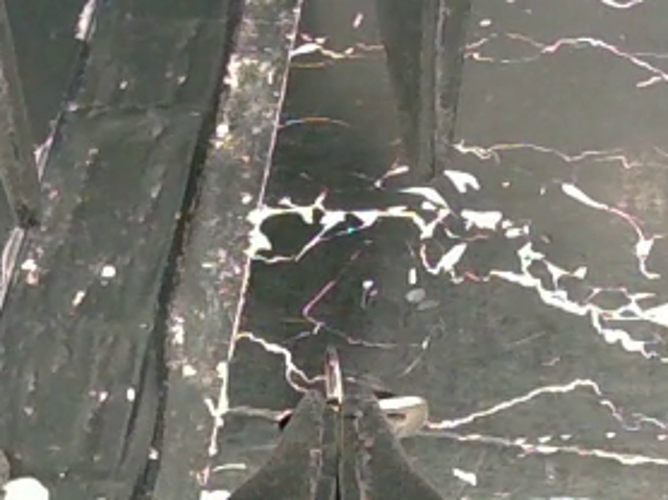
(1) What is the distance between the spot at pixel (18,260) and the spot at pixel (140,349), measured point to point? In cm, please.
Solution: 6.7
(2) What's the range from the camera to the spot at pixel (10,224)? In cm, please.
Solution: 38.7
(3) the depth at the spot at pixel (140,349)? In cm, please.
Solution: 36.1
